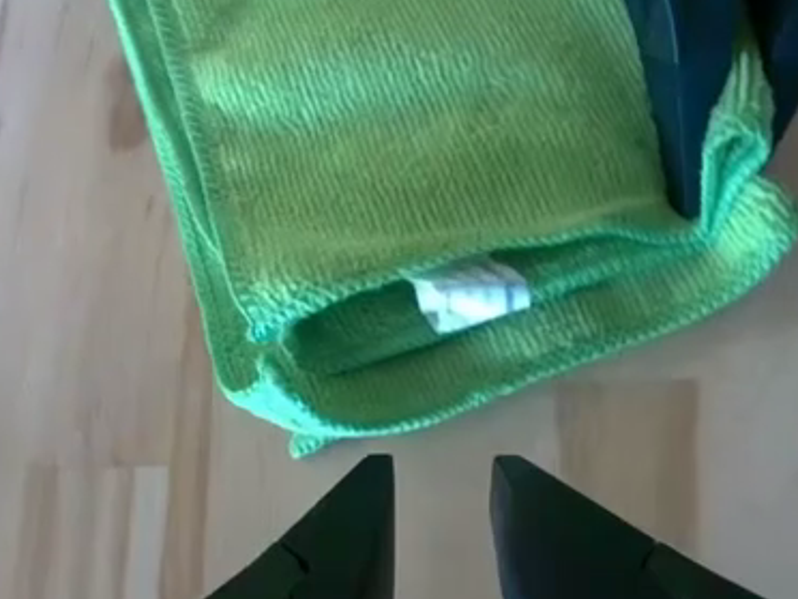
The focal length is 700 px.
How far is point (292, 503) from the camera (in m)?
0.163
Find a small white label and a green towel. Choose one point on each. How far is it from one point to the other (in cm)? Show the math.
Small white label: pixel (473, 290), depth: about 13.9 cm
Green towel: pixel (406, 129), depth: about 14.9 cm
Difference in the image plane: about 3.8 cm
Depth difference = 14.9 - 13.9 = 1.0 cm
Total distance = sqrt(difference in the image plane^2 + depth difference^2) = sqrt(3.8^2 + 1.0^2) = 3.9 cm
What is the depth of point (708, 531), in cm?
14.5
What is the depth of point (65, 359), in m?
0.185
